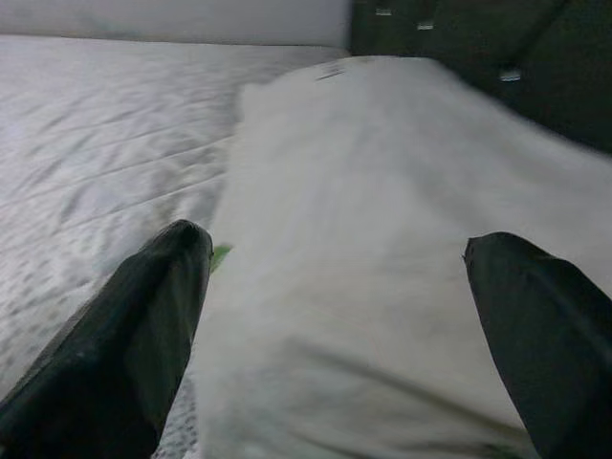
### Point column 435, row 442 is how far from the camera (centimeters)?
19.5 cm.

### Distance of the pillow at pixel column 383, row 240 from the lens (centimeters)?
22.6 cm.

### Say the depth of point column 32, row 197. Answer in centimeters.
50.4 cm.

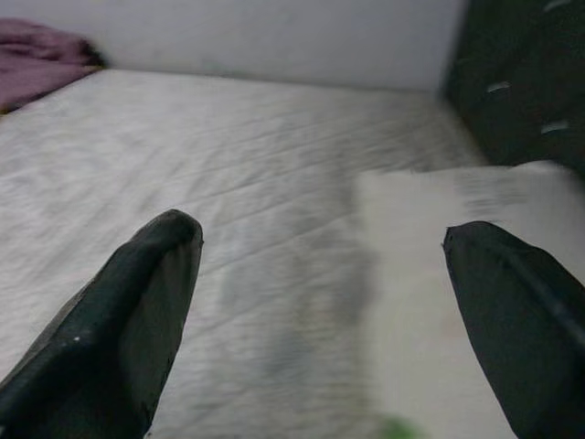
### Point column 418, row 335 is how far from the camera (centimeters)?
37.0 cm.

### Distance of point column 217, row 213 from the lens (centimeters)?
70.9 cm.

### Say the depth of point column 470, row 315. Answer in centimeters.
9.2 cm.

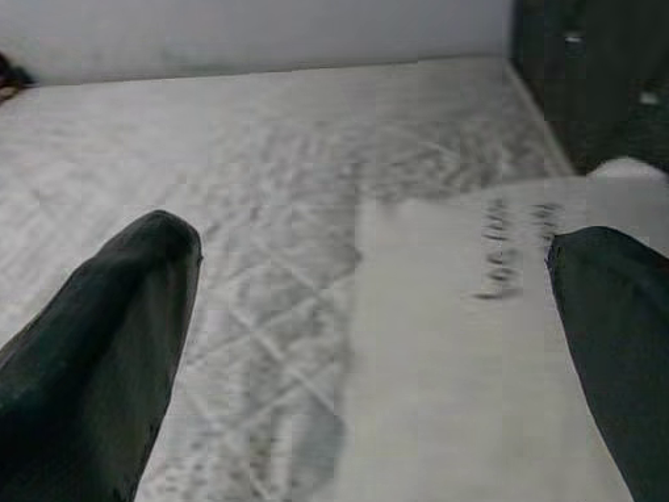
### The pillow at pixel column 492, row 343 is how far from the camera (centimeters)?
36.0 cm.

### Distance of point column 481, row 500 from the lens (centimeters)?
29.1 cm.

### Say the depth of point column 502, row 450. Answer in centimeters.
30.4 cm.

